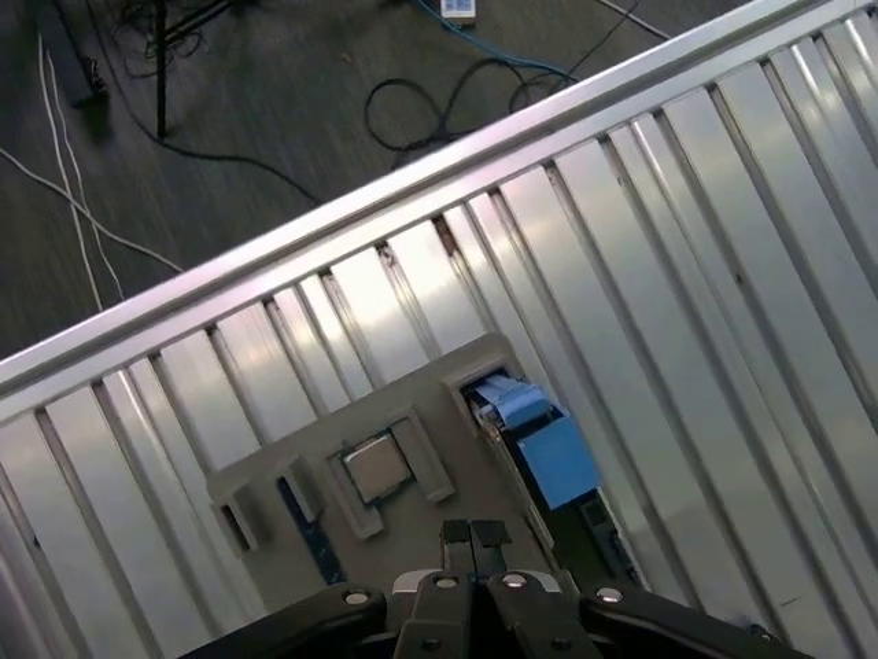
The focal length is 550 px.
teleop here, will the small square processor chip seen at 377,466 fit between the pads at 7 centimetres open? Yes or no? Answer: Yes.
